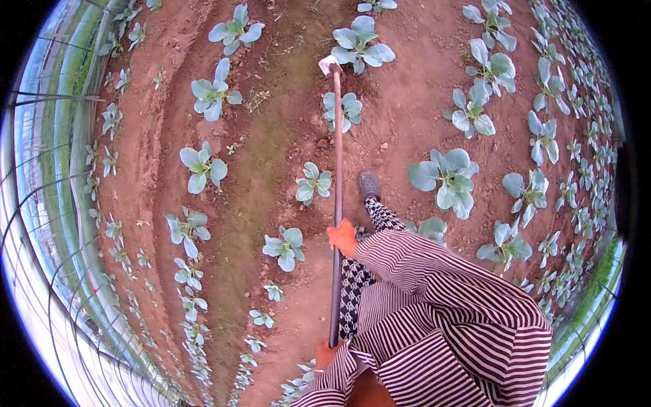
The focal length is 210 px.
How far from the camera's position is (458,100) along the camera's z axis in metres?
0.805

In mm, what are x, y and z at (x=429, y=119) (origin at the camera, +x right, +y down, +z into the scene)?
(635, -409, 964)

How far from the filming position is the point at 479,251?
3.140 ft

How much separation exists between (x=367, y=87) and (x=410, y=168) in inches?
18.53

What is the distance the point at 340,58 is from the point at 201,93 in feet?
2.459

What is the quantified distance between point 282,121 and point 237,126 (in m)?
0.266

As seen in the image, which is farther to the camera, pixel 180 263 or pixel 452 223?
pixel 180 263

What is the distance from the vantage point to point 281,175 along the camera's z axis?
1.180 meters

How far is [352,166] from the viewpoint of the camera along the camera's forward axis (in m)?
1.088

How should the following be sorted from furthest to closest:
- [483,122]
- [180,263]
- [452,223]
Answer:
[180,263], [452,223], [483,122]

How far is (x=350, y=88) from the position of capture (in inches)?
36.77

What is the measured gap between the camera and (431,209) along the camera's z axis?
3.360ft

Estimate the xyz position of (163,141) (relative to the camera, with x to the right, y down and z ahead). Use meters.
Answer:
(-1.075, -0.376, 1.173)

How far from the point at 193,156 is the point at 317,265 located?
3.354 feet

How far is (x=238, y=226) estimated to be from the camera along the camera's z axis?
4.233 feet

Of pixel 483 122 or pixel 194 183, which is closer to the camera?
pixel 483 122

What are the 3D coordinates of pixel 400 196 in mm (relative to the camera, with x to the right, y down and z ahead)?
(482, 16, 1082)

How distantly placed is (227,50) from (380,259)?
1265mm

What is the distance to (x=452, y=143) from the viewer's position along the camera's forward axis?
0.928m

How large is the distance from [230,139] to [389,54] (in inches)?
39.35

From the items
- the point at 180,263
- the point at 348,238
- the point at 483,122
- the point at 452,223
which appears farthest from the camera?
the point at 180,263

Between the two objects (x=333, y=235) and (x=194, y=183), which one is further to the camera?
(x=194, y=183)

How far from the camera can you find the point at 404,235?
412 millimetres
